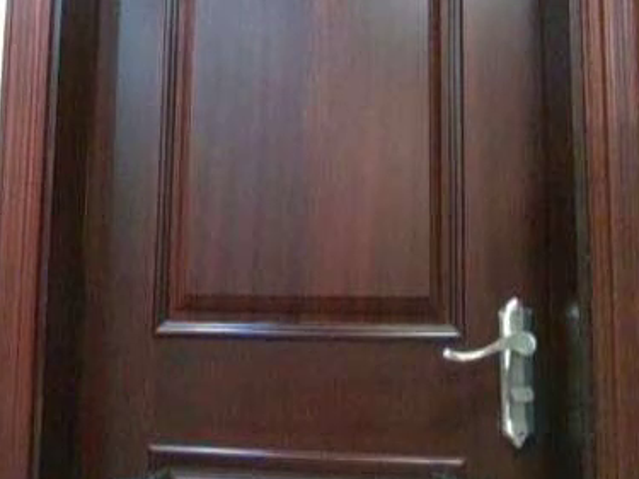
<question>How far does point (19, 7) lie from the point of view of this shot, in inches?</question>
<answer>30.2 in.</answer>
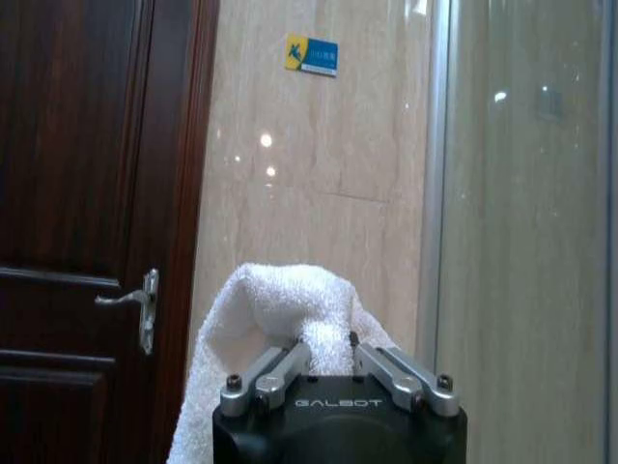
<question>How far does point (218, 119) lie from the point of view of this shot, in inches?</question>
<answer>27.6 in.</answer>
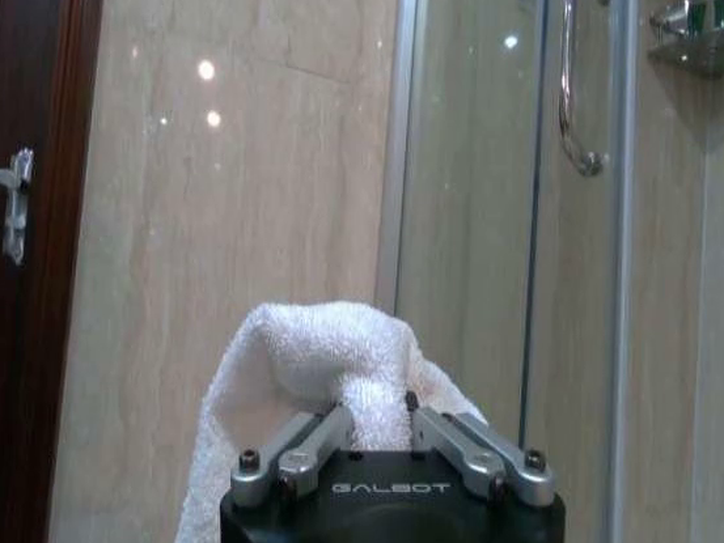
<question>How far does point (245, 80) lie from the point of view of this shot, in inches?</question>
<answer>29.7 in.</answer>
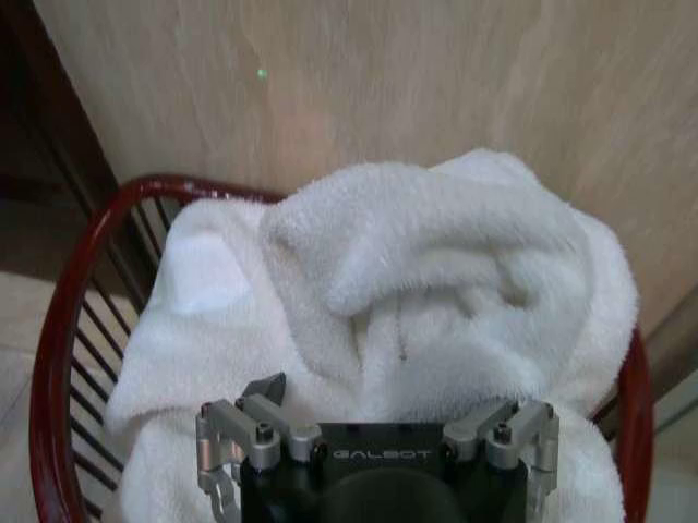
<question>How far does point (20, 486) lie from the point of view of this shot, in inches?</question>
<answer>21.6 in.</answer>
